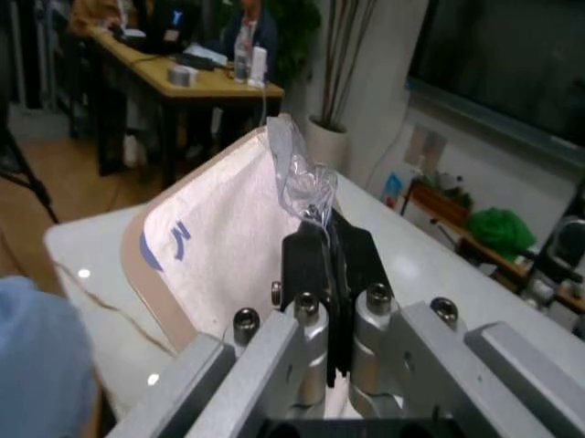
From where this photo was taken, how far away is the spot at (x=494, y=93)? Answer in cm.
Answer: approx. 188 cm
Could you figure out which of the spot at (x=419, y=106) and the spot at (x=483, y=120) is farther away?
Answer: the spot at (x=419, y=106)
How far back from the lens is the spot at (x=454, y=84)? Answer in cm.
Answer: approx. 201 cm
